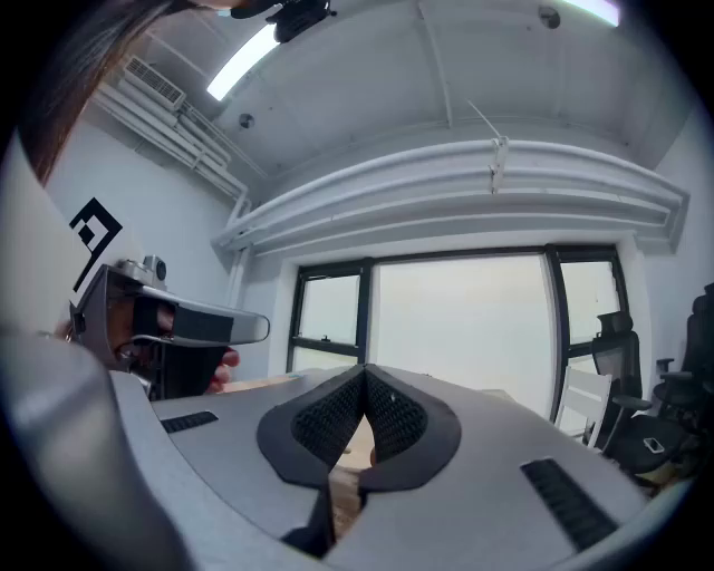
Check whether the point at column 375, row 162 lies at a greater depth than the point at column 398, row 184.
No.
Check whether the point at column 269, row 191 lies at a greater depth than the point at column 422, row 337.
Yes.
Camera distance of the point at column 314, row 282? Use a full sentence.
Looking through the camera, the point at column 314, row 282 is about 194 cm away.
Is it more than 300 cm from the camera to the point at column 278, row 243?
No.
What's the distance to the point at column 356, row 143 from the camera position? Use a full sentence.
Seen from the camera, the point at column 356, row 143 lies at a depth of 171 cm.
